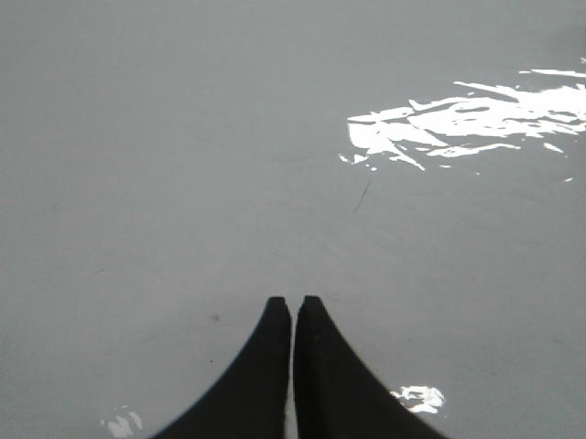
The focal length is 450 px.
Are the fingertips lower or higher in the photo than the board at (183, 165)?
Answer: lower
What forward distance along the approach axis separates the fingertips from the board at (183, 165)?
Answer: roughly 12.3 centimetres
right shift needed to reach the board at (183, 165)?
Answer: no
